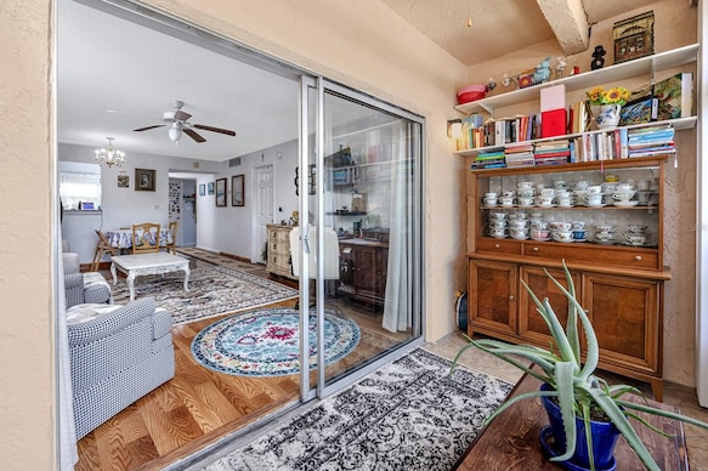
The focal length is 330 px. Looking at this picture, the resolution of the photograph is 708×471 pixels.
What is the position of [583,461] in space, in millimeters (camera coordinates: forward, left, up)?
(936, -630, -622)

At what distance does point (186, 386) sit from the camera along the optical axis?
7.21 ft

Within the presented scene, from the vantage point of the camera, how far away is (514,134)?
9.04ft

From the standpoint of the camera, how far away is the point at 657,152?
2160 mm

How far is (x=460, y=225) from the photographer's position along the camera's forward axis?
3286mm

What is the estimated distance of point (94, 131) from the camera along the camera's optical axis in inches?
203

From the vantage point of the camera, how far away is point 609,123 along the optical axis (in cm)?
233

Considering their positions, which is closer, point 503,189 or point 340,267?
point 340,267

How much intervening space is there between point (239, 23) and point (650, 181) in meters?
2.92

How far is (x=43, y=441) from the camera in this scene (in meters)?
1.08

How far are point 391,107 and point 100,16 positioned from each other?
212 centimetres

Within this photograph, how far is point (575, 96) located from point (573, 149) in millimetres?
573

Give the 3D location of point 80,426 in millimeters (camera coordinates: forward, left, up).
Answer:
(1649, 1403, -979)

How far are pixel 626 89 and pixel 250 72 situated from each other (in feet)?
10.1

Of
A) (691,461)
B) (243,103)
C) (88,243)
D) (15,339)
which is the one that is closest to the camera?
(15,339)

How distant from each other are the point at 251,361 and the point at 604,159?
3.00m

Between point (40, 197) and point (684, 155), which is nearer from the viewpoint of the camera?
point (40, 197)

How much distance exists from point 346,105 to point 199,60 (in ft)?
5.09

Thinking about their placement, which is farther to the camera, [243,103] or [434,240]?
[243,103]

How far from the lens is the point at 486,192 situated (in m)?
3.19

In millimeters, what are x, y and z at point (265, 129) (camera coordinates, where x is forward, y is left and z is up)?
(5094, 1420, 1699)

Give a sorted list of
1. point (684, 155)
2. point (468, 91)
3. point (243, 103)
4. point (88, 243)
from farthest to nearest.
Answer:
point (88, 243)
point (243, 103)
point (468, 91)
point (684, 155)

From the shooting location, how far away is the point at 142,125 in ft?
15.9
